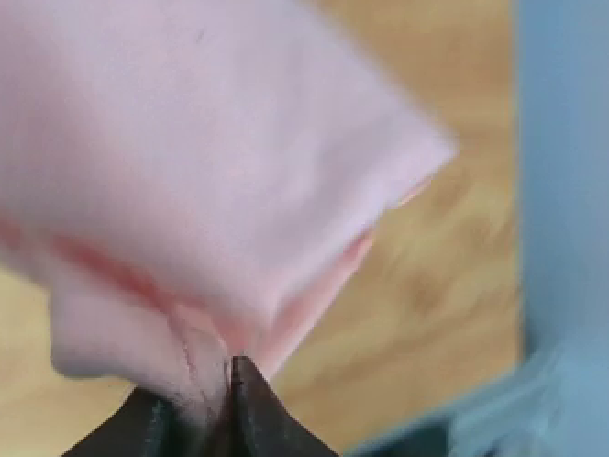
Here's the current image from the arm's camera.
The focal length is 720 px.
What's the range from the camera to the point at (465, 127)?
0.683 meters.
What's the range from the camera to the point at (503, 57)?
0.716 meters.
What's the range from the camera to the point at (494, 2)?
0.697 meters.
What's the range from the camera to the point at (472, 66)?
0.683 meters.
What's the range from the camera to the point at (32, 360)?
0.406 meters.
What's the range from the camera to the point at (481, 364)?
0.737 meters.
